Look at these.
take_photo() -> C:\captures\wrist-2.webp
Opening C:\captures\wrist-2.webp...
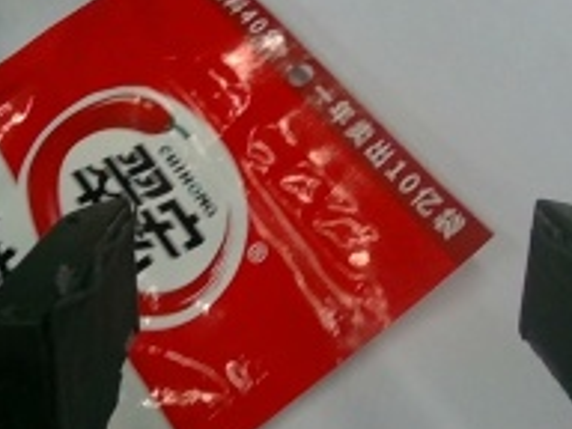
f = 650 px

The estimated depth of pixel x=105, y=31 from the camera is 22.4 cm.
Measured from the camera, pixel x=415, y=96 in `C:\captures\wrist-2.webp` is 20.8 cm away.
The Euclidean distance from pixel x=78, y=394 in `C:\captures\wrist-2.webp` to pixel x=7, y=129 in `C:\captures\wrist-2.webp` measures 16.3 cm.
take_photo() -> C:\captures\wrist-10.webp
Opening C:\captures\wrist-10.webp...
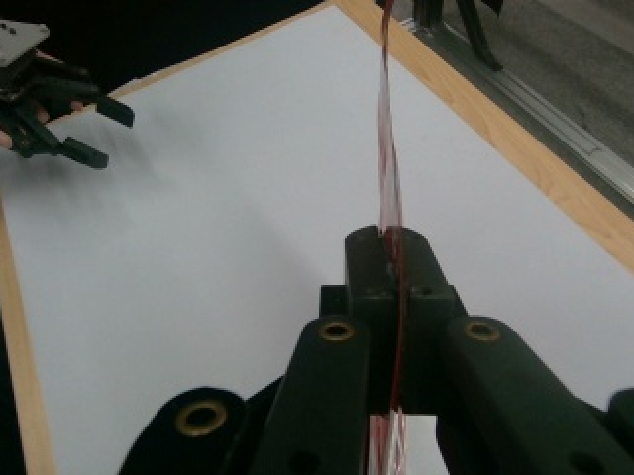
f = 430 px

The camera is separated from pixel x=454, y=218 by 42.4 cm.
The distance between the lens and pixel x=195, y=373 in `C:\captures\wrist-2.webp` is 17.6 cm.
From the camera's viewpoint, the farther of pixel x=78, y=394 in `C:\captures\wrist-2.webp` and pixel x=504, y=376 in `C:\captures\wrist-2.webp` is pixel x=504, y=376 in `C:\captures\wrist-2.webp`.
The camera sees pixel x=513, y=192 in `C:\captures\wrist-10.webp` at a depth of 43.0 cm.
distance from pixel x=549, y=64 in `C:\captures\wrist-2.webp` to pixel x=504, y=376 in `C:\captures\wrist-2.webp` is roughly 10.2 cm
